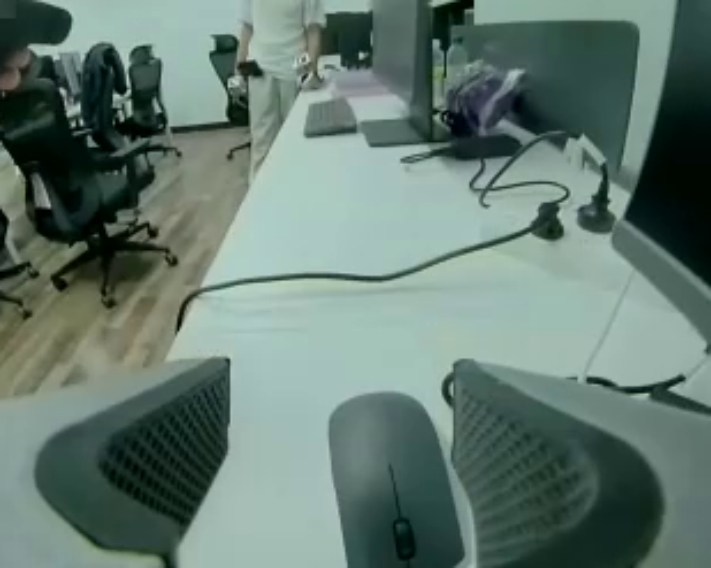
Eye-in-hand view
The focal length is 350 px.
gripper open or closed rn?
The gripper is open, with a clear gap between its two fingers.

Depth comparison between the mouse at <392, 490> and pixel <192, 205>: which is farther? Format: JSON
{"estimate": "pixel <192, 205>"}

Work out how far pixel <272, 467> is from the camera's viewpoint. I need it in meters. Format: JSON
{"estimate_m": 0.209}

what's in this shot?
A gripper's view of a long white office desk with a grey mouse between the fingers, black cables, a keyboard and monitors, plus office chairs on a wood-look floor and a person standing in the background.

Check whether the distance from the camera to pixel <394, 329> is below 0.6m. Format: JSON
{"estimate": true}

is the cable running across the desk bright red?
No, the cable running across the desk is black.

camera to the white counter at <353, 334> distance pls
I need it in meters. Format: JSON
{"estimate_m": 0.294}

